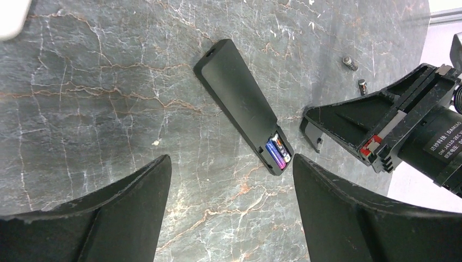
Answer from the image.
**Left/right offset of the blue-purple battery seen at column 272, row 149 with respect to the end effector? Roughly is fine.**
4 cm to the right

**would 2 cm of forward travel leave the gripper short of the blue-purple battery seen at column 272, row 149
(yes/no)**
Yes

